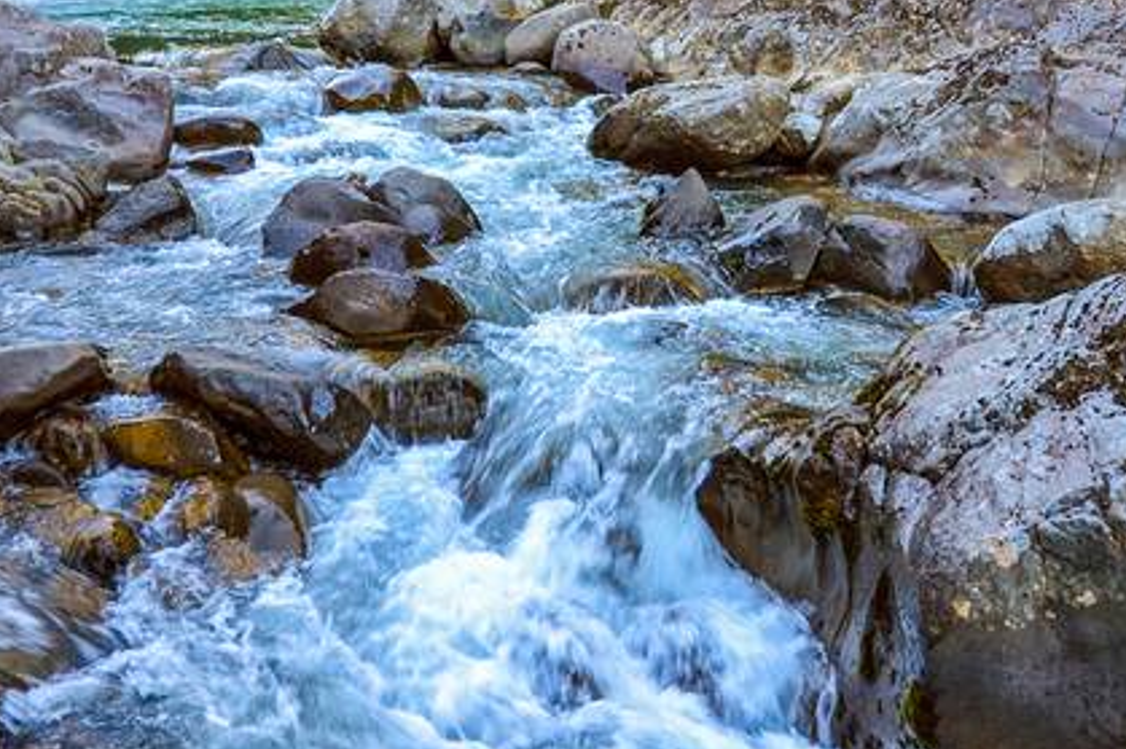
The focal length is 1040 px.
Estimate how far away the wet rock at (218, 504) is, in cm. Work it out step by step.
Edges: (176, 508), (250, 508)
Real span ≈ 30.2 cm
Apparent span = 250 - 176 = 74 px
Distance = focal length · real span / apparent span = 1040 · 30.2 / 74 = 424.4 cm
